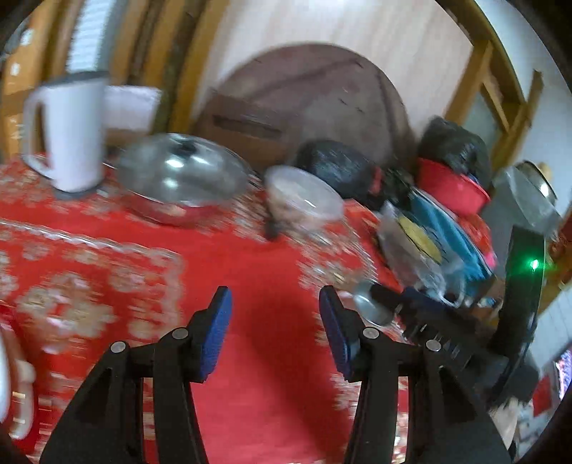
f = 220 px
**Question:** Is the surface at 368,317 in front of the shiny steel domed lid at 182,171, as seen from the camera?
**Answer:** Yep.

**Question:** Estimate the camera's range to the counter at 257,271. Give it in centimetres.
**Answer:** Roughly 36.7 centimetres from the viewpoint.

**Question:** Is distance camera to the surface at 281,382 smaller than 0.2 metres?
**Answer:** Nope.

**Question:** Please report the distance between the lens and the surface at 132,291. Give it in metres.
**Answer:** I'd say 0.252 metres.

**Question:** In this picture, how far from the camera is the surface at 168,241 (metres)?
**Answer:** Roughly 0.340 metres from the viewpoint.

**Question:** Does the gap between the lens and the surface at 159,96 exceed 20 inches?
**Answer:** Yep.

